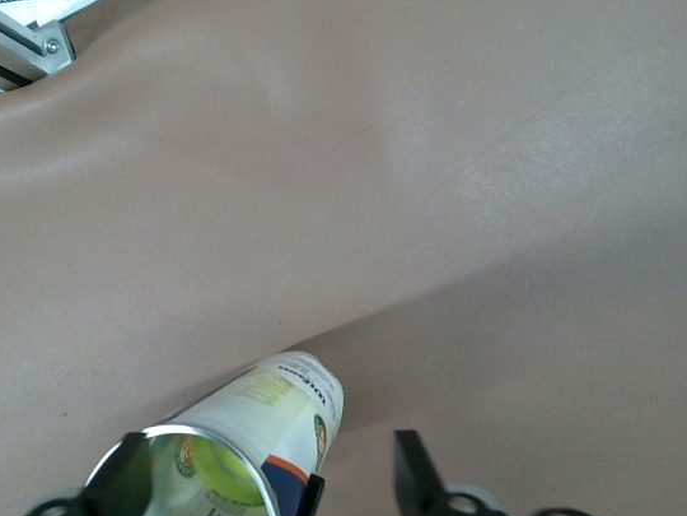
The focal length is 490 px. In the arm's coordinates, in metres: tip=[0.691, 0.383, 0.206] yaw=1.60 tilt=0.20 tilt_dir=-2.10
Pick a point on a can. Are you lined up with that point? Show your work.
Can: pixel (271, 405)
Going straight down, the gripper lands at: (335, 343)
Offset right in the image ≈ -0.014 m
Offset up in the image ≈ -0.004 m
Image right, in the arm's axes = (cos(yaw), sin(yaw)) = (cos(1.60), sin(1.60)) = (-0.029, 1.000)
Image up, in the arm's axes = (-sin(yaw), cos(yaw)) = (-1.000, -0.029)
Move = offset right · image right + offset up · image up = -0.014 · (-0.029, 1.000) + (-0.004) · (-1.000, -0.029) = (0.004, -0.014) m
Goal = tip + move = (0.691, 0.383) + (0.004, -0.014) = (0.695, 0.369) m
Distance to move = √(0.004² + (-0.014)²) = 0.015 m
Lined up (within 0.02 m)? 0.015 < 0.02, so yes
